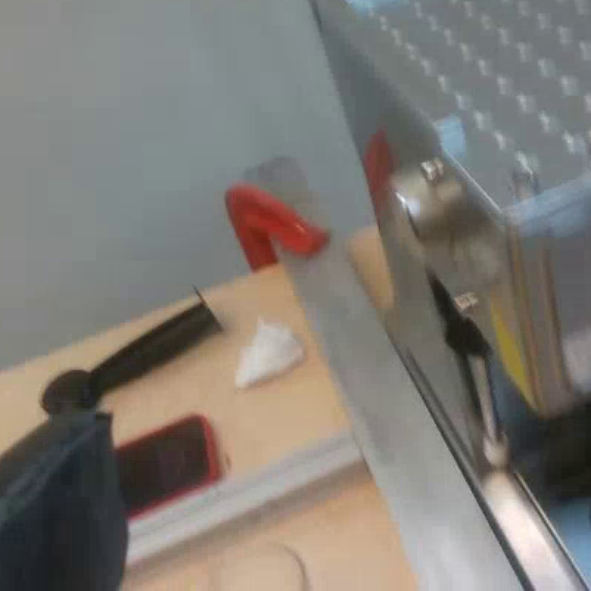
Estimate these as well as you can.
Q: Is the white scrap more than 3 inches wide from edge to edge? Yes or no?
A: no
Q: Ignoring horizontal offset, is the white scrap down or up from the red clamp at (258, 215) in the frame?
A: down
